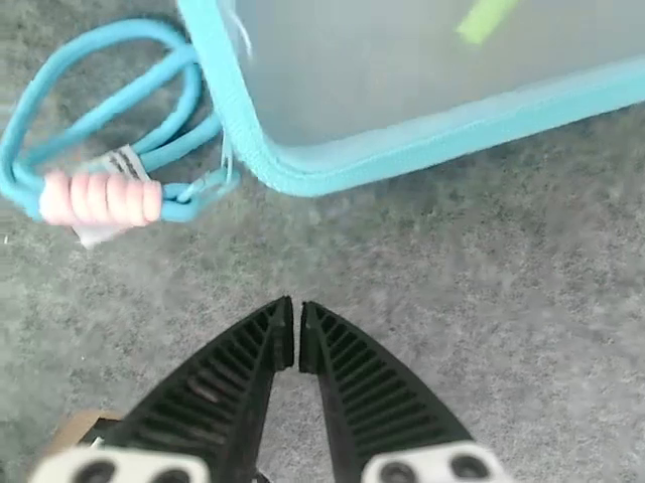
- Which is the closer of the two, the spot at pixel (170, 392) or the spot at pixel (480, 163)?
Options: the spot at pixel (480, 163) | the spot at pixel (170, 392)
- the spot at pixel (170, 392)
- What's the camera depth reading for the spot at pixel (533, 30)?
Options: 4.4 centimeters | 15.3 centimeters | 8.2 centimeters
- 15.3 centimeters
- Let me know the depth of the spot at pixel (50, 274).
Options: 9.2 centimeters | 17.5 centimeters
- 17.5 centimeters
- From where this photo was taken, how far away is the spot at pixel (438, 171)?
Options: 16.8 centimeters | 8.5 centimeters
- 16.8 centimeters
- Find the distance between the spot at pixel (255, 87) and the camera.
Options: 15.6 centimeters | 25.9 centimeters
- 15.6 centimeters
